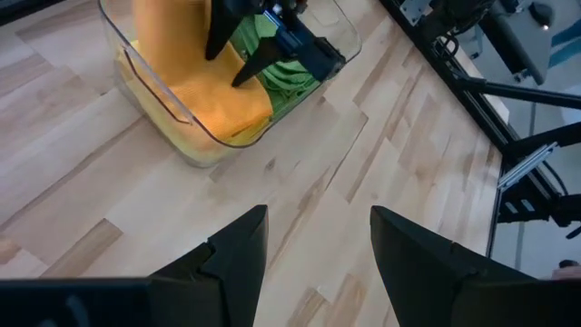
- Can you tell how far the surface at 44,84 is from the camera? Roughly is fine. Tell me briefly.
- Along the camera's viewing axis, the surface at 44,84 is 0.27 meters out.
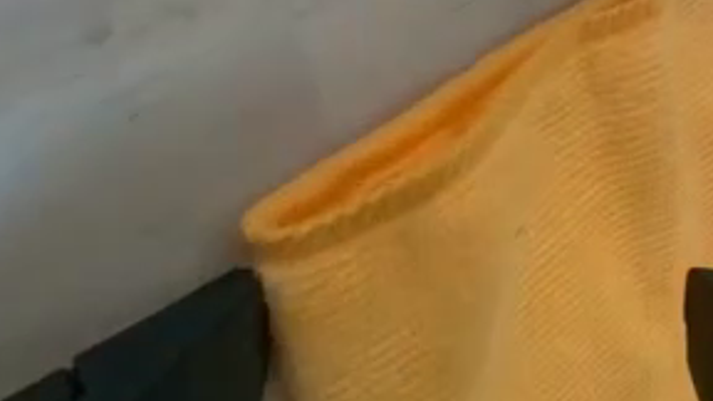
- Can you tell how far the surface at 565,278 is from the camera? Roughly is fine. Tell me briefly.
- Along the camera's viewing axis, the surface at 565,278 is 0.13 meters out.
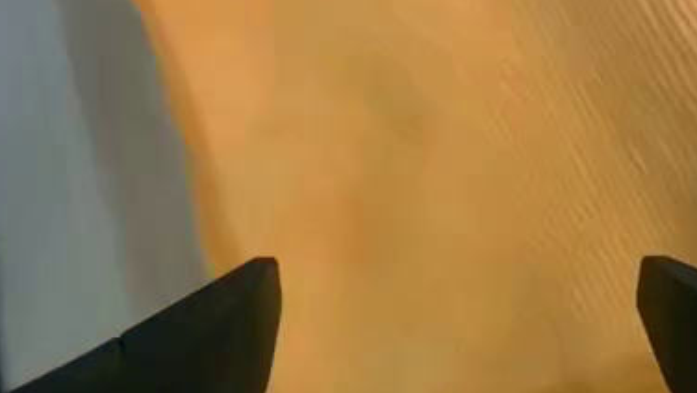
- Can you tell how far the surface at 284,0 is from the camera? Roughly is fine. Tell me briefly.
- Along the camera's viewing axis, the surface at 284,0 is 0.18 meters out.
